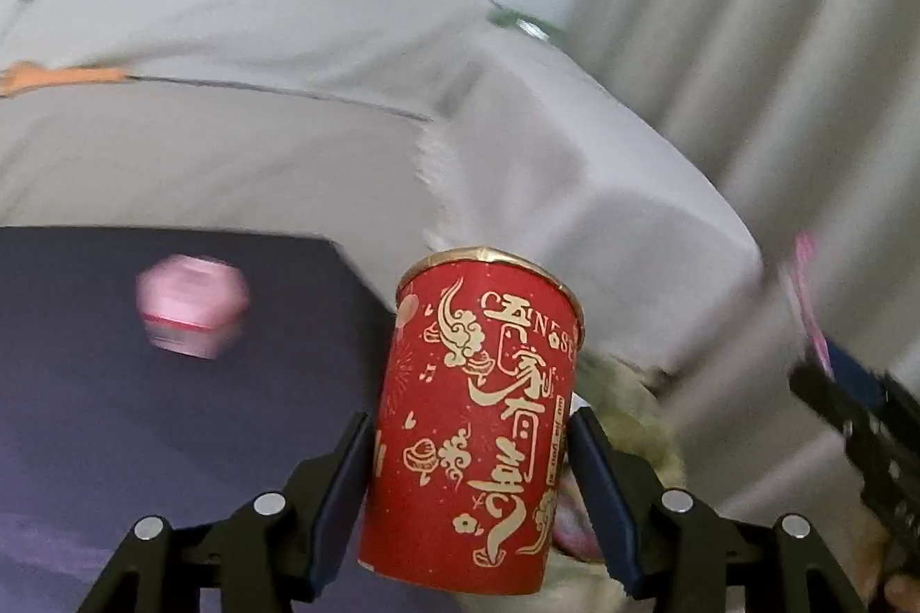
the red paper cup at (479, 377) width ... 0.047 metres
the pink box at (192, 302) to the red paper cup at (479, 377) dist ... 0.219 metres
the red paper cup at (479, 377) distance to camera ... 0.098 metres
